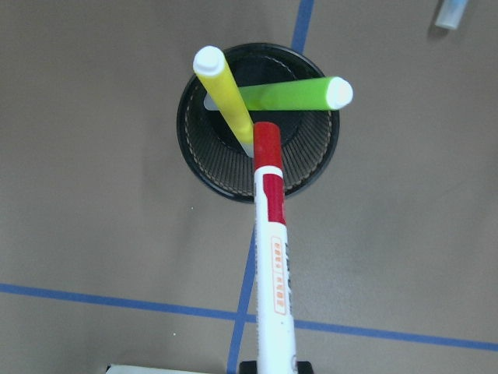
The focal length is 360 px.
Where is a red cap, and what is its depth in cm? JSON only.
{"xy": [267, 132], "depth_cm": 17.8}
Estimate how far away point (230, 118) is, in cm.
21.9
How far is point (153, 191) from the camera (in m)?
0.31
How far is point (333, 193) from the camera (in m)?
0.32
